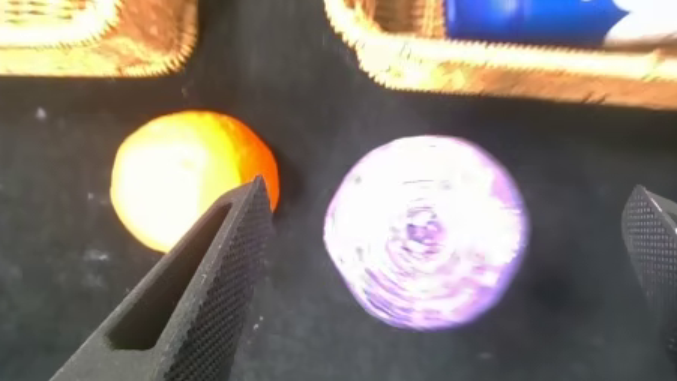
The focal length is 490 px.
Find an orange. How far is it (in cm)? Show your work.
Position in the image: (173, 174)
Opposite edges: (111, 204), (265, 144)
Apparent span = √((265 − 111)² + (204 − 144)²) = 165 px
Real span ≈ 7.5 cm
Depth = focal length × real span / apparent span = 490 × 7.5 / 165 = 22.3 cm
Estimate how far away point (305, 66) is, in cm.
27.0
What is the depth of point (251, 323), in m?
0.282
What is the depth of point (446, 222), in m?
0.154
